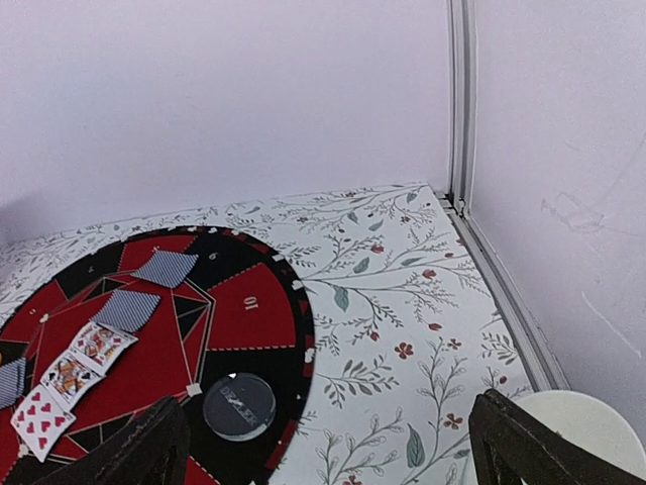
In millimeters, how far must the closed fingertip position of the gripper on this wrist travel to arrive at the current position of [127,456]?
58

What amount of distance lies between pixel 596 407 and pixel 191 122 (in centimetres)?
57.1

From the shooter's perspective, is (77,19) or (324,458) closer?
(324,458)

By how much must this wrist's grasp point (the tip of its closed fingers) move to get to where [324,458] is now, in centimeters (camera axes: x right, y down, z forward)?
(-0.2, 10.1, 11.7)

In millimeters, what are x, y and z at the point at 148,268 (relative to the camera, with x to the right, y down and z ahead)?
(-238, 37, 424)

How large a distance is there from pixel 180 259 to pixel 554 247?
1.458 ft

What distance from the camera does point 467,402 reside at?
0.231 m

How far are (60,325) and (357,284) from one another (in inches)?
15.07

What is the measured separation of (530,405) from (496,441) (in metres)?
0.124

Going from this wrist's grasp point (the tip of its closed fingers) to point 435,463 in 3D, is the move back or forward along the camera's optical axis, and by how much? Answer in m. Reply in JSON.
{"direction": "forward", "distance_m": 0.103}

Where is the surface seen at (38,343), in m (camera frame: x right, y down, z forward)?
(-0.364, 0.130, 0.320)

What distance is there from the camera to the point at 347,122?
48.7 centimetres

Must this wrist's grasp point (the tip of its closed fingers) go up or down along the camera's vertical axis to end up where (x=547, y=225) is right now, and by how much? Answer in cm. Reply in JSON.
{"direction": "up", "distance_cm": 6.8}

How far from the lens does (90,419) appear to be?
9.34 inches

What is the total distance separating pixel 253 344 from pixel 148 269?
21.4 cm

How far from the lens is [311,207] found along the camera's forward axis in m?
0.509

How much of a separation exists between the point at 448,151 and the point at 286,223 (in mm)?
277

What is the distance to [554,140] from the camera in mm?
267

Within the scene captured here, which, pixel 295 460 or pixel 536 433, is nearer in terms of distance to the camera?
pixel 536 433

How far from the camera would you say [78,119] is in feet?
1.509

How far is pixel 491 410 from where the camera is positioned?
0.275ft

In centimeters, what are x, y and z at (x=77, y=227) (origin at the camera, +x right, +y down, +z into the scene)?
(-50.1, -2.6, 57.4)

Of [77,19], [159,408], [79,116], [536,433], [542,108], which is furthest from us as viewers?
[79,116]

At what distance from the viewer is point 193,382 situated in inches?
10.82

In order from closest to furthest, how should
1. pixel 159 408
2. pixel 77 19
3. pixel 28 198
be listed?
pixel 159 408 < pixel 77 19 < pixel 28 198

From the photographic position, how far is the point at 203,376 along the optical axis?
11.02 inches

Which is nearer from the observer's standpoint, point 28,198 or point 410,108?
point 410,108
